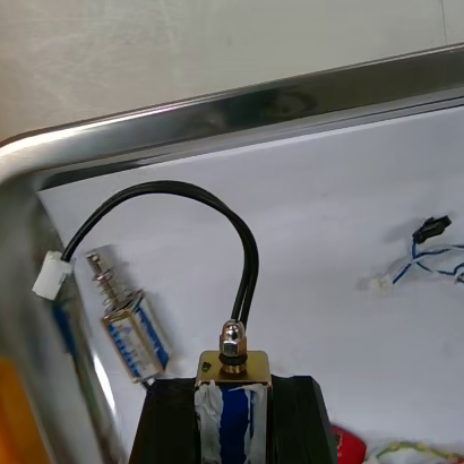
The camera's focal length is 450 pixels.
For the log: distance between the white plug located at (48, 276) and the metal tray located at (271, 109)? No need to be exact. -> 10 cm
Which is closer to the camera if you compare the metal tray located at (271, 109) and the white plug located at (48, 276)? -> The metal tray
